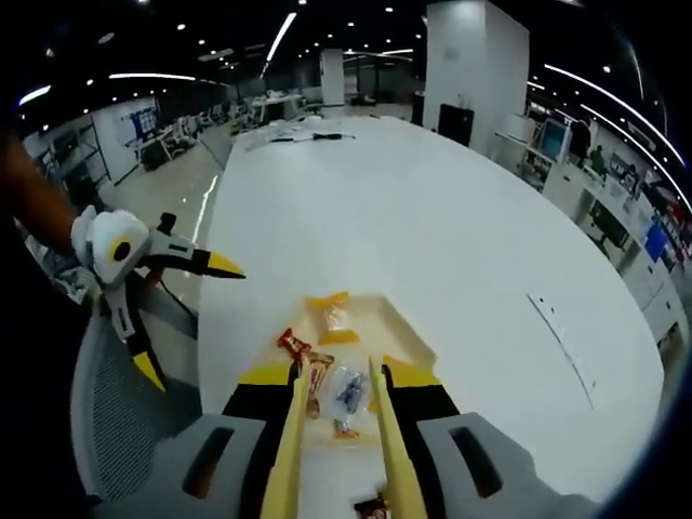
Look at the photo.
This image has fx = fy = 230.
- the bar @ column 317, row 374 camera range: 0.243 m
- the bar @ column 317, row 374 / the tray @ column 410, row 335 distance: 0.126 m
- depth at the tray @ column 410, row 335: 0.275 m
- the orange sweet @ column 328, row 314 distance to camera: 0.295 m
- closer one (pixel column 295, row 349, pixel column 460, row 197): Pixel column 295, row 349
